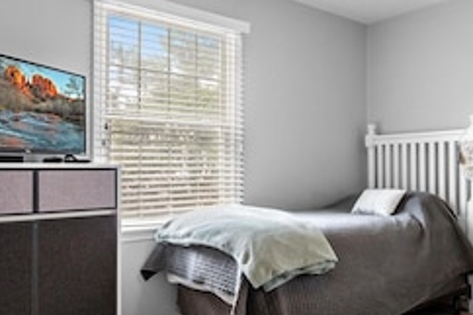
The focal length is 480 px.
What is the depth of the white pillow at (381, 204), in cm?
355.9
